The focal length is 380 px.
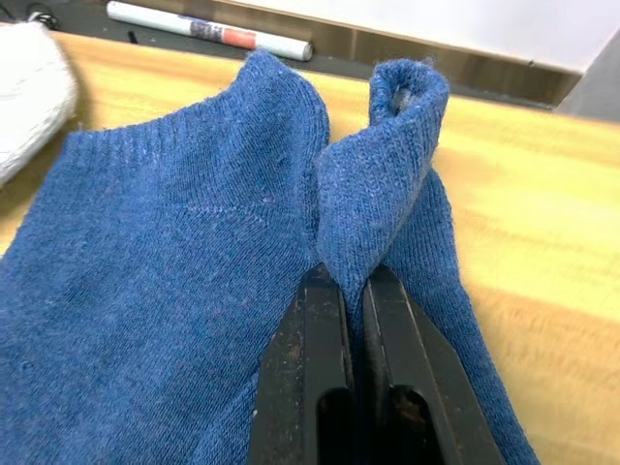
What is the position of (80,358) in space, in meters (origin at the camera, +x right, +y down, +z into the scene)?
(-0.059, 0.033, 0.096)

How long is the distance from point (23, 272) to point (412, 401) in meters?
0.12

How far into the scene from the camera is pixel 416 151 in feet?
0.28

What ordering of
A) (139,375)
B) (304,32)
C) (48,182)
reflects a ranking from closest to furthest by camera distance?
(139,375) < (48,182) < (304,32)

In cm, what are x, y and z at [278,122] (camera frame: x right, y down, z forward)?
(-1.0, -3.5, 12.2)

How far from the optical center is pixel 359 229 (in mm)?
82

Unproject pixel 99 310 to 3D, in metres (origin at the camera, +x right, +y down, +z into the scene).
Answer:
(-0.058, 0.022, 0.102)

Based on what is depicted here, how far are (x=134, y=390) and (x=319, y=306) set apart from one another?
2.07 inches

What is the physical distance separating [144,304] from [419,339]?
0.07 meters

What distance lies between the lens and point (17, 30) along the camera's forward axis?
15.9cm

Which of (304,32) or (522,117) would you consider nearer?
(522,117)

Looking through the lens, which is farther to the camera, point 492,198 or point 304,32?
point 304,32

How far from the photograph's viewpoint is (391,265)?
9.6 cm

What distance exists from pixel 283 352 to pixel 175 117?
0.332ft

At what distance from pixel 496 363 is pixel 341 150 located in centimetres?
7.0

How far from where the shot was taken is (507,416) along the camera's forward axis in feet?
0.27

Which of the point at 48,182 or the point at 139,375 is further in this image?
the point at 48,182

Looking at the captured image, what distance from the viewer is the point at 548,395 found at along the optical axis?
0.10 metres

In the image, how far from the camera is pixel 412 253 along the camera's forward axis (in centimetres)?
10.0

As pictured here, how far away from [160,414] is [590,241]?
130 millimetres

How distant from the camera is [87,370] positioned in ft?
0.31

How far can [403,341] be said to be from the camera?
66 millimetres

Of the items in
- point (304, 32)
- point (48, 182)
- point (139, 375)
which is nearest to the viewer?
point (139, 375)
